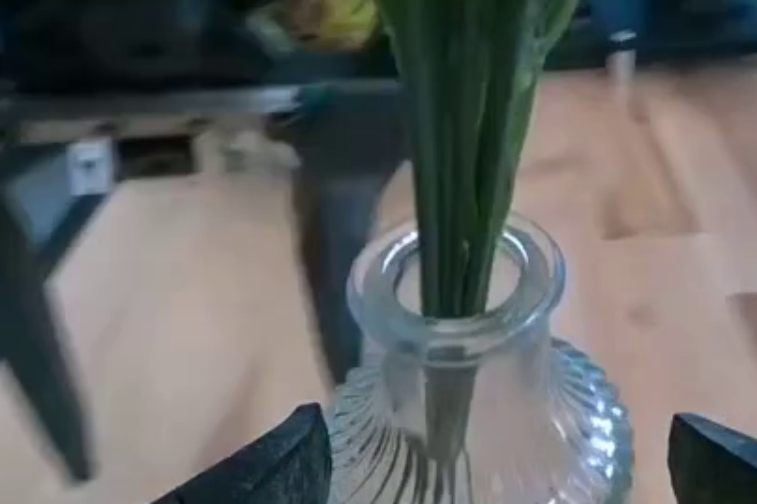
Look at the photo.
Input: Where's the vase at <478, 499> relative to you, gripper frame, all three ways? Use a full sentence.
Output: Using the gripper's own axes, the move from the fingertips to the vase at <478, 499> is 5 mm to the left, 10 mm down and 5 mm back.
